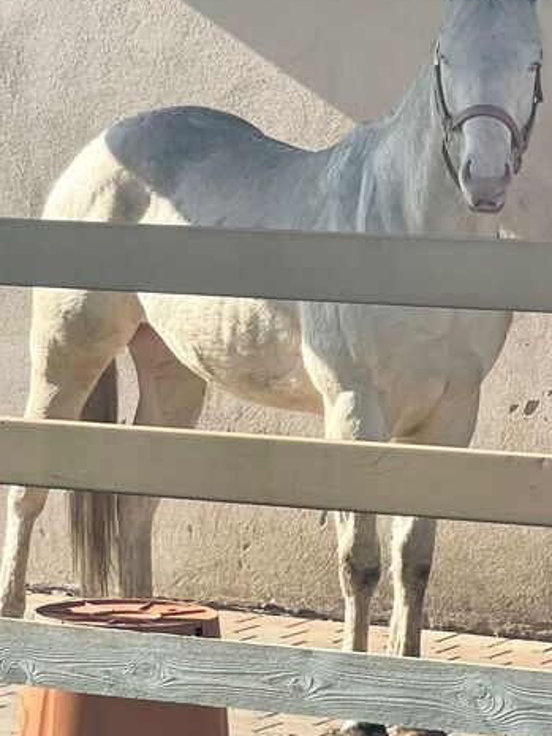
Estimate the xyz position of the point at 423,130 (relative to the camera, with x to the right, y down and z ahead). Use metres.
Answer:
(0.41, -0.66, 5.29)

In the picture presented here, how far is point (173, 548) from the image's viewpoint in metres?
7.12

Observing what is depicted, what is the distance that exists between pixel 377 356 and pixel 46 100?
7.71 ft

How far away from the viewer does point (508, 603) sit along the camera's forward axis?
6.70 meters

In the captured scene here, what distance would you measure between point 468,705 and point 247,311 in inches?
99.5

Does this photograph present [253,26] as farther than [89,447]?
Yes

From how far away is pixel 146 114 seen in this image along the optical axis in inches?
249

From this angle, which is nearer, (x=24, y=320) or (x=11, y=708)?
(x=11, y=708)

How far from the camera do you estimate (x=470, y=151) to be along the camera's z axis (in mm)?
4759

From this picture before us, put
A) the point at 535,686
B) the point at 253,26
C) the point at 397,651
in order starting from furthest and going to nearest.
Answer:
1. the point at 253,26
2. the point at 397,651
3. the point at 535,686

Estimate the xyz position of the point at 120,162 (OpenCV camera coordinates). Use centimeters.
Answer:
(-50, -67, 621)

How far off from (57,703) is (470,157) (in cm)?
166

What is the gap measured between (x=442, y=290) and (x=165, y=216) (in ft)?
9.18

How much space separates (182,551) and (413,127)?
7.70 feet

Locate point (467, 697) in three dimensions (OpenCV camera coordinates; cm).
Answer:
(34, 59, 344)

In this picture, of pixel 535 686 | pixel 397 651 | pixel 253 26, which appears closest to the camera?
pixel 535 686

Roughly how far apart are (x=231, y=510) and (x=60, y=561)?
733 millimetres

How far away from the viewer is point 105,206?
621 centimetres

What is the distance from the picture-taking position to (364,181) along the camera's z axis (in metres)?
5.51

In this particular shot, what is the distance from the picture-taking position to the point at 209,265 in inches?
140

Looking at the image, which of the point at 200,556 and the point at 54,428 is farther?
the point at 200,556

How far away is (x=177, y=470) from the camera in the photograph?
353 cm

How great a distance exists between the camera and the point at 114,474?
3.56m
